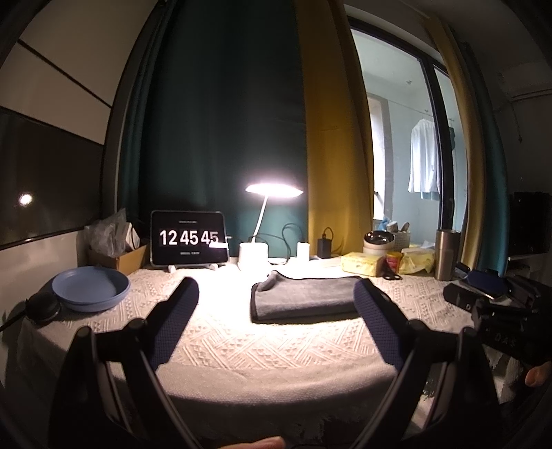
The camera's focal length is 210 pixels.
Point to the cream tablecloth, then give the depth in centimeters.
(x=242, y=342), 29 centimetres
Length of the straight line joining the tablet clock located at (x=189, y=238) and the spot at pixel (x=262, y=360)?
47 centimetres
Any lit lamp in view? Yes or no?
yes
